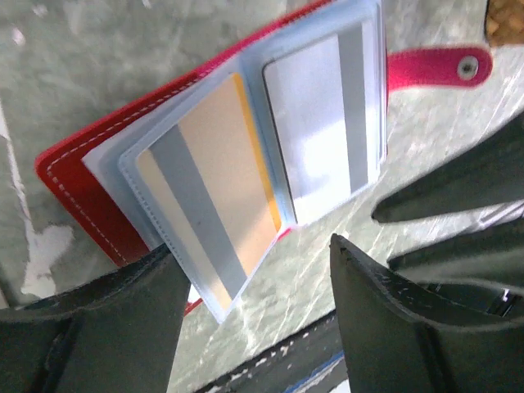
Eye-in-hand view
How far would my fingertips travel in a straight line to get to the red card holder at (60, 168) in inches?
3.1 inches
